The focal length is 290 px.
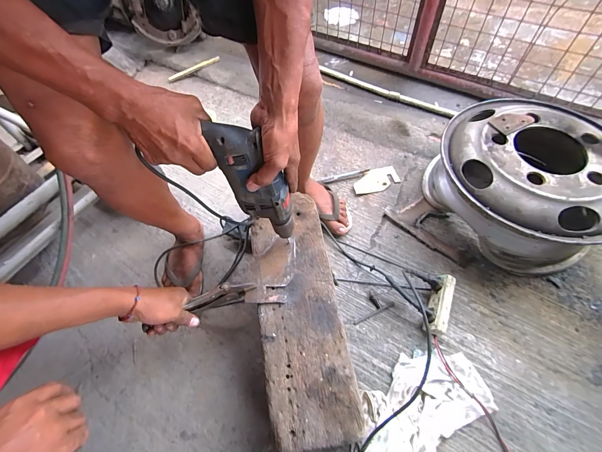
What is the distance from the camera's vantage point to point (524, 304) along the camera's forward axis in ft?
2.28

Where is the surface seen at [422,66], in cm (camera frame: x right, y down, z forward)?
(48.3, -63.4, 117.4)

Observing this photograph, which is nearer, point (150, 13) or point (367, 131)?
point (367, 131)

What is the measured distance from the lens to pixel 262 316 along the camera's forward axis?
55.2 cm

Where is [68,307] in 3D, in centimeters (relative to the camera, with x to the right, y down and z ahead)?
(-32.7, 11.5, 41.5)

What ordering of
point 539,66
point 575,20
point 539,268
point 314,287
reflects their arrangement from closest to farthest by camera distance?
point 314,287
point 539,268
point 539,66
point 575,20

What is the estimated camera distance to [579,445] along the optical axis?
0.55m

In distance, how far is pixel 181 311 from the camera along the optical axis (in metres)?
0.52

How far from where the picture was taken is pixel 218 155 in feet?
1.33

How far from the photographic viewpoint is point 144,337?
69.6 centimetres

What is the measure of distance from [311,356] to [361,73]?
1189mm

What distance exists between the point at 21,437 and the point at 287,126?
0.45 m

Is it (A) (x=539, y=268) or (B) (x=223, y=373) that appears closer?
(B) (x=223, y=373)

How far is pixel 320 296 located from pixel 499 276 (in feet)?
1.59

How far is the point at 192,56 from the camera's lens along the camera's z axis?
141.0 centimetres

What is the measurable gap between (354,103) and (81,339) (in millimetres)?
1123

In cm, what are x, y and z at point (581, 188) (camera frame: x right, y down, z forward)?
(57.8, -7.7, 60.8)

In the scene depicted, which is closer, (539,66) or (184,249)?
(184,249)

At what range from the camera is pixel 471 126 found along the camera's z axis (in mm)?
736

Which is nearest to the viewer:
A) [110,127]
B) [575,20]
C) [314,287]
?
[110,127]

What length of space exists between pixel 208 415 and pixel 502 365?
624mm

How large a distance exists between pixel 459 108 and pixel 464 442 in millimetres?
1061

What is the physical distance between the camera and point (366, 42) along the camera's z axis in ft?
4.15
